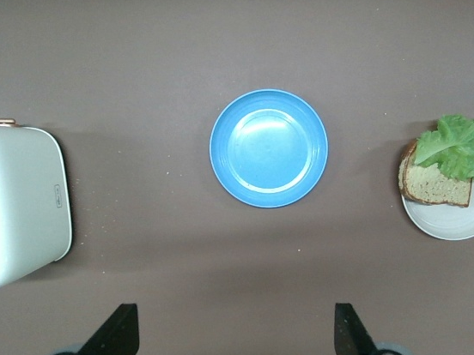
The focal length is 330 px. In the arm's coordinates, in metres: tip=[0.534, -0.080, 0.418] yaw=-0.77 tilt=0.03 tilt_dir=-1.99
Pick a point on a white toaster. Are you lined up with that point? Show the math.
White toaster: at (26, 210)
Spot straight below the gripper: (250, 191)
Gap right in the picture: about -0.309 m
Gap up in the picture: about -0.003 m
Picture right, in the arm's axes = (cos(yaw), sin(yaw)) = (cos(-0.77), sin(-0.77)) = (0.718, -0.696)
Picture up, in the arm's axes = (-sin(yaw), cos(yaw)) = (0.696, 0.718)
Move = gap right * picture right + gap up * picture up = -0.309 * (0.718, -0.696) + (-0.003) * (0.696, 0.718) = (-0.224, 0.213) m
Goal = tip + move = (0.534, -0.080) + (-0.224, 0.213) = (0.310, 0.133) m
Distance to move = sqrt((-0.224)^2 + 0.213^2) = 0.309 m
Lined up (within 0.02 m)? 0.309 >= 0.02, so no
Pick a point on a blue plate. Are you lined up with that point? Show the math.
Blue plate: at (268, 140)
Spot straight below the gripper: (250, 191)
Gap right in the picture: about 0.034 m
Gap up in the picture: about 0.087 m
Picture right, in the arm's axes = (cos(yaw), sin(yaw)) = (cos(-0.77), sin(-0.77)) = (0.718, -0.696)
Picture up, in the arm's axes = (-sin(yaw), cos(yaw)) = (0.696, 0.718)
Move = gap right * picture right + gap up * picture up = 0.034 * (0.718, -0.696) + 0.087 * (0.696, 0.718) = (0.085, 0.039) m
Goal = tip + move = (0.534, -0.080) + (0.085, 0.039) = (0.619, -0.041) m
Distance to move = sqrt(0.085^2 + 0.039^2) = 0.094 m
Lined up (within 0.02 m)? 0.094 >= 0.02, so no
